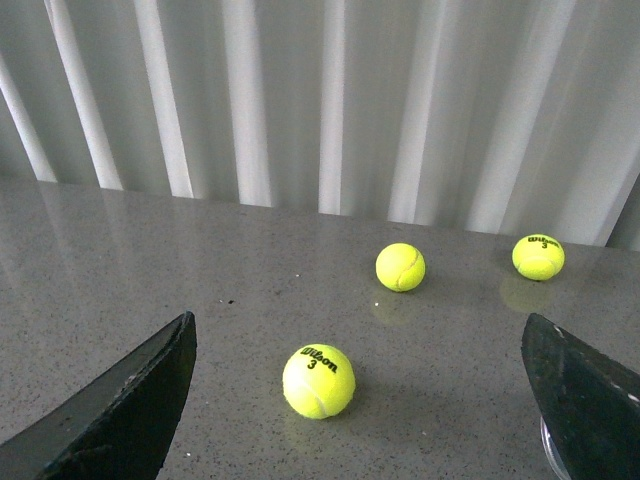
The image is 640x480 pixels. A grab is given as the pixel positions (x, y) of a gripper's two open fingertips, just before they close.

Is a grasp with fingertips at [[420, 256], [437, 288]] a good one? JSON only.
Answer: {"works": false, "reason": "slips"}

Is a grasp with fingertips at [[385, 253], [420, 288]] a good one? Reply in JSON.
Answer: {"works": true}

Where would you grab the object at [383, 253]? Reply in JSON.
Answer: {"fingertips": [[370, 266], [430, 272]]}

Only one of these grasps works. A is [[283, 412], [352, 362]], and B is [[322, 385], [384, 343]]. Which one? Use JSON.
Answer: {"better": "A", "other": "finger_hits_object"}

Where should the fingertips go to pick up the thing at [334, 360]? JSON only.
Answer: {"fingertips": [[272, 381], [365, 387]]}

